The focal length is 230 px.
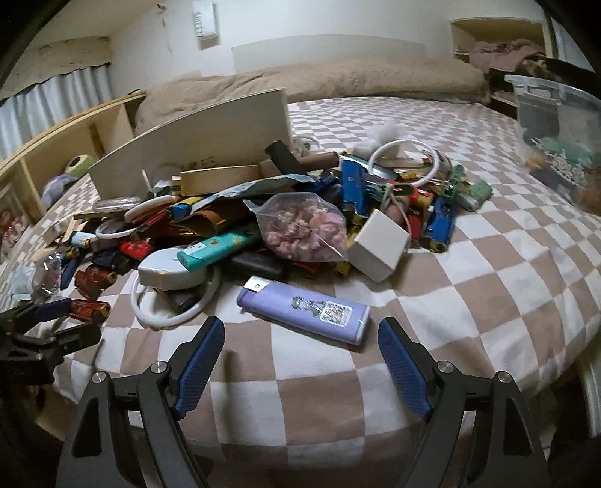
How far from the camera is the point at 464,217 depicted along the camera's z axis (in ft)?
0.571

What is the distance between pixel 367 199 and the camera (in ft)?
0.579

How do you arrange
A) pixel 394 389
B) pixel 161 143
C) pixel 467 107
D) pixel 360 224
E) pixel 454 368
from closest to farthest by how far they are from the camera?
pixel 454 368 < pixel 394 389 < pixel 360 224 < pixel 161 143 < pixel 467 107

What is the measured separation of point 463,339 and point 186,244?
22.3cm

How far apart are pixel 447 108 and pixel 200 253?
1018mm

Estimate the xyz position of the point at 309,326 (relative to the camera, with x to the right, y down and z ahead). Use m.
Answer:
(0.003, 0.035, 0.117)

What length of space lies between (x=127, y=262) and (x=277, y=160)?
7.36 inches

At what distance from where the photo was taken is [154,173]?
0.769ft

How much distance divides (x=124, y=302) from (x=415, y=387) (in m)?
0.216

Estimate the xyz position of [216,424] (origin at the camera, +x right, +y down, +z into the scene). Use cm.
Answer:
(-4.4, 8.4, 8.9)

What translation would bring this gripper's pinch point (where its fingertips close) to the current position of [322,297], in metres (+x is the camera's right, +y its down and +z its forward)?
(0.010, -0.015, -0.004)

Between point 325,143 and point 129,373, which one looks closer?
point 129,373

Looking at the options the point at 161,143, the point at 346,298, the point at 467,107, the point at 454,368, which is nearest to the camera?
the point at 454,368

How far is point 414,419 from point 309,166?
0.212m

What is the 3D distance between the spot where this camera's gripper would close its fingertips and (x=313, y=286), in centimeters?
2.5

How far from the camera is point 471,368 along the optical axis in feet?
0.281

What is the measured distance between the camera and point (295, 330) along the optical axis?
0.405 ft

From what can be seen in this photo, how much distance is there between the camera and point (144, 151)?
0.214 m

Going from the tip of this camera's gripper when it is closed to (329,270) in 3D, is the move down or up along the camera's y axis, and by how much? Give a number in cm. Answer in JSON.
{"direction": "up", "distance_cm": 2.9}

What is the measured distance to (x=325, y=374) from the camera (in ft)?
0.337

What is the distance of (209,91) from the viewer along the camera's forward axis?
83.9cm

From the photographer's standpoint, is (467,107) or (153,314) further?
(467,107)

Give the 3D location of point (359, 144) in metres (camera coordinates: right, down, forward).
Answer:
(0.073, -0.145, 0.264)

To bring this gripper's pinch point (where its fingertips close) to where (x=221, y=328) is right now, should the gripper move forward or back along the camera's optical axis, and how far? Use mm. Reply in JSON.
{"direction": "back", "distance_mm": 25}

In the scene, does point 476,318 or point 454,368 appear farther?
point 476,318

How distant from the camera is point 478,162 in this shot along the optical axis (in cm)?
27.5

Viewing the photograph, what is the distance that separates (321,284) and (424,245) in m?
0.085
